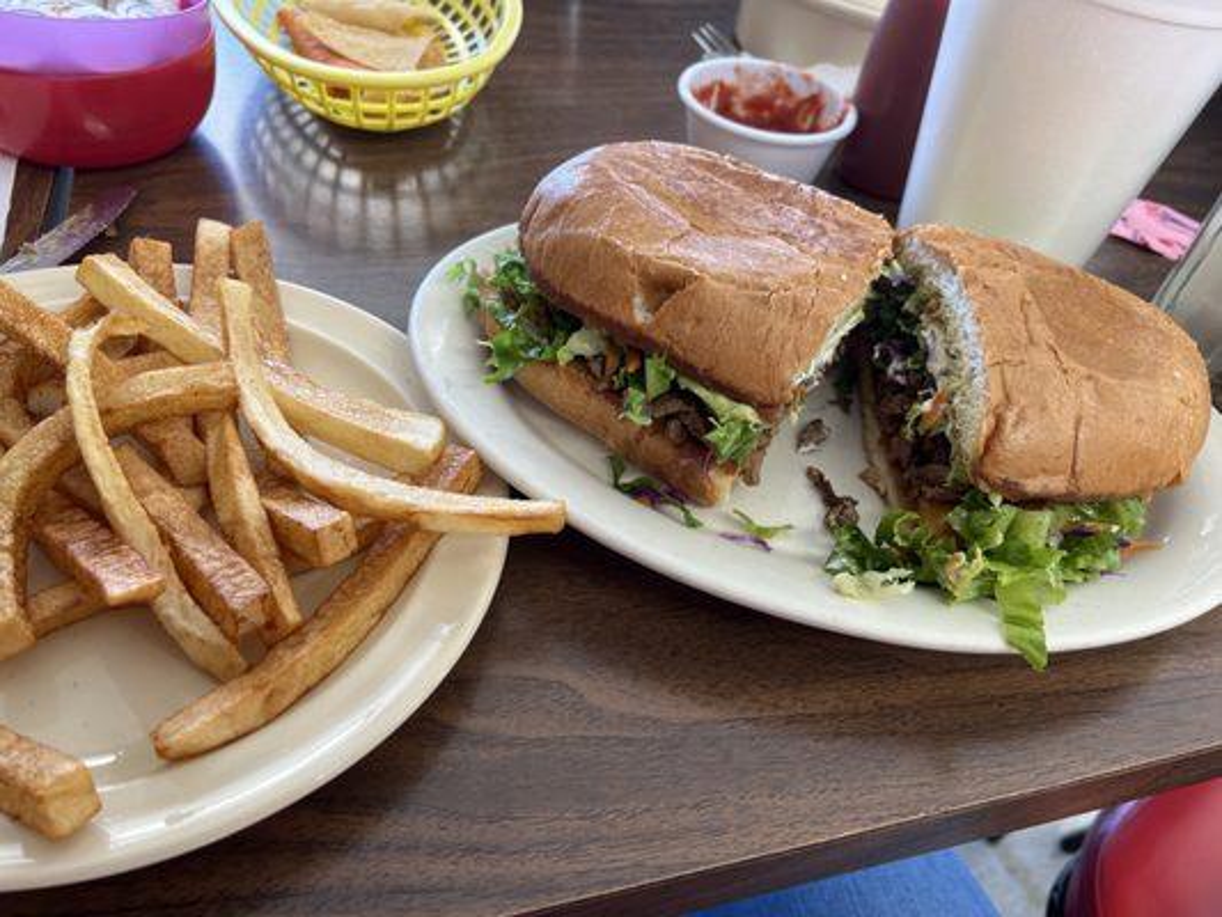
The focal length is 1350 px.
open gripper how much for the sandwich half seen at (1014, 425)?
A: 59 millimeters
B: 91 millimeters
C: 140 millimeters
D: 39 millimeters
B
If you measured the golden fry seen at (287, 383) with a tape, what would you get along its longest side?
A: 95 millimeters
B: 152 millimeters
A
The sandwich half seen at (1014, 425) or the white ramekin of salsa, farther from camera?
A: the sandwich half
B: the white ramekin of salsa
B
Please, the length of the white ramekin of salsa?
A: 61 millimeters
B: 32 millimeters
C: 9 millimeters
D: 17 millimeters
A
